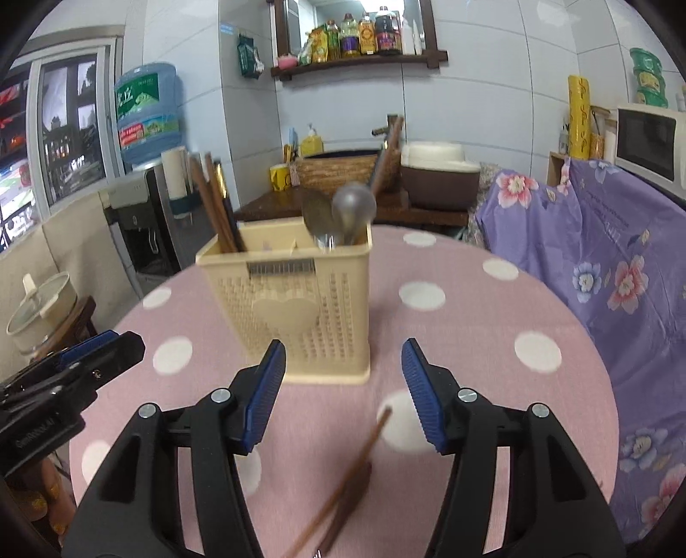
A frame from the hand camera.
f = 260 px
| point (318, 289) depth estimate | 0.200m |
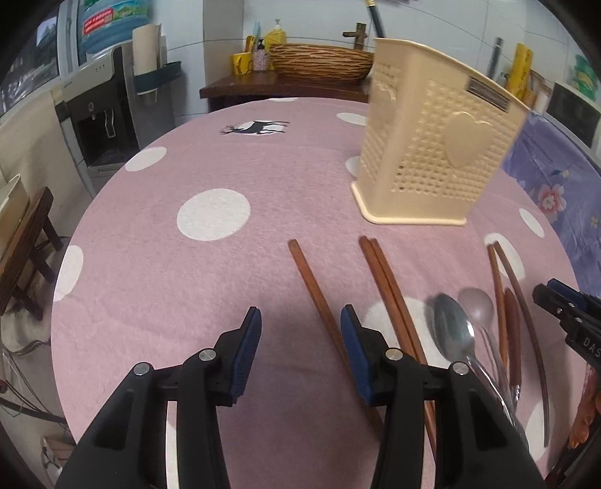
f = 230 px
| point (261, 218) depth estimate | 0.197m |
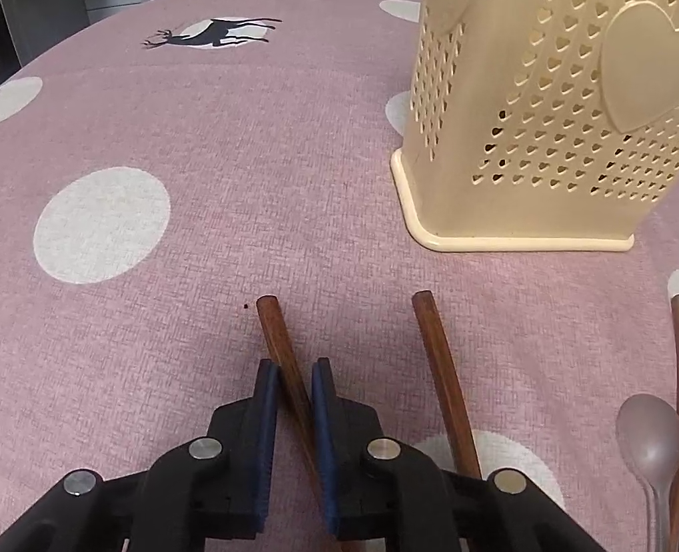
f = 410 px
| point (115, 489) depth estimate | 0.063m |
